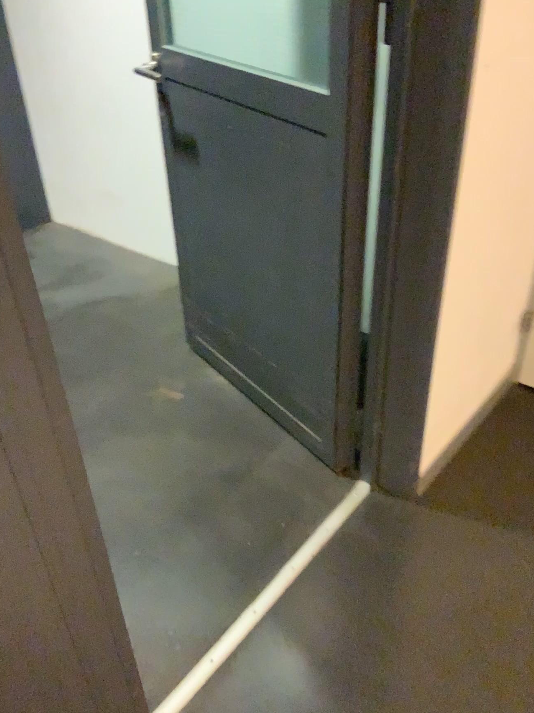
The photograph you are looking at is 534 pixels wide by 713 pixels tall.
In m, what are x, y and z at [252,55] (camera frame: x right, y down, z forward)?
(-0.04, -0.70, 1.53)

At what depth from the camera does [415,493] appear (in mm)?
1821

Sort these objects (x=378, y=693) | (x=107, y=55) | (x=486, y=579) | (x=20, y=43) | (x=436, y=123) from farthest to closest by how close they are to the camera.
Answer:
(x=20, y=43) > (x=107, y=55) > (x=486, y=579) > (x=378, y=693) > (x=436, y=123)

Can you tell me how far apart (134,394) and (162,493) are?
0.49 metres

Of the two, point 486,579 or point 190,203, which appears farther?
point 190,203

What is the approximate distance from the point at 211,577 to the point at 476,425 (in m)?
0.95

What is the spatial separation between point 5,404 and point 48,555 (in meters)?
0.26

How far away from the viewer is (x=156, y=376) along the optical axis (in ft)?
7.67

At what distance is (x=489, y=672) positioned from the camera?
1.42 meters

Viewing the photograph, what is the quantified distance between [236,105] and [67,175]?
1.88 m

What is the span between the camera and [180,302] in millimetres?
2395

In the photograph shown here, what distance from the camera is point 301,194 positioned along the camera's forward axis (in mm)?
1561

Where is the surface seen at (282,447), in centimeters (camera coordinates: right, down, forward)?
(5, 28, 202)

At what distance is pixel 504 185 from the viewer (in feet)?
5.10

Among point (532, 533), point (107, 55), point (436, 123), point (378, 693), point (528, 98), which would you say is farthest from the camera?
point (107, 55)

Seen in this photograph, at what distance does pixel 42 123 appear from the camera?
10.5ft

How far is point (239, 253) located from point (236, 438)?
1.88 ft

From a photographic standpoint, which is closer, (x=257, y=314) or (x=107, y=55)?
(x=257, y=314)

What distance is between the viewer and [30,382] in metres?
0.78

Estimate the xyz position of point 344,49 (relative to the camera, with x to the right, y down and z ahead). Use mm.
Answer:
(149, -591, 1260)

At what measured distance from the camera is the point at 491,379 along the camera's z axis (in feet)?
6.88

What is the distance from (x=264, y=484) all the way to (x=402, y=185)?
94 cm

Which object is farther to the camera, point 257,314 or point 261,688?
point 257,314
